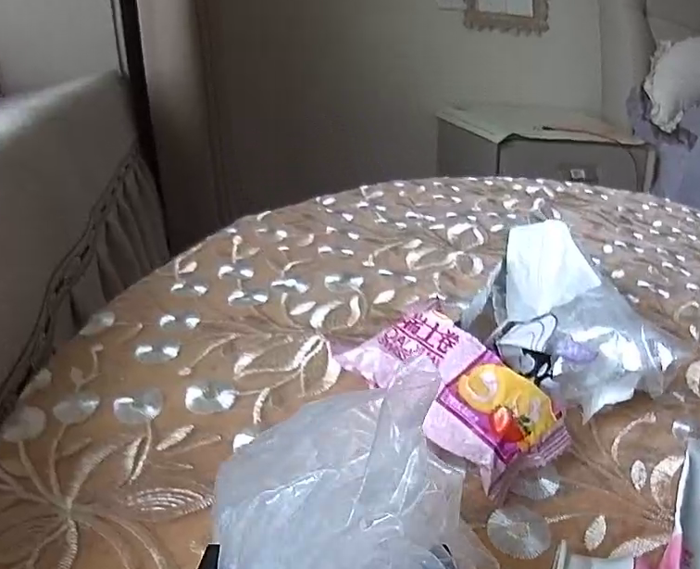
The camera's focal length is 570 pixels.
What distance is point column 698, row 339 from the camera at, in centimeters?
Somewhere near 30.2 centimeters.
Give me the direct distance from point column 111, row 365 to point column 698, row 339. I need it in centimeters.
Roughly 33.8 centimeters.
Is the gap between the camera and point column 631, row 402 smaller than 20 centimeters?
Nope.
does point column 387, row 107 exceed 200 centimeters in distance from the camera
Nope.
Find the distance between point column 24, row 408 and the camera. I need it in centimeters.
Approximately 25.0 centimeters.
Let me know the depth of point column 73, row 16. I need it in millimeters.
It's about 870 millimeters away.
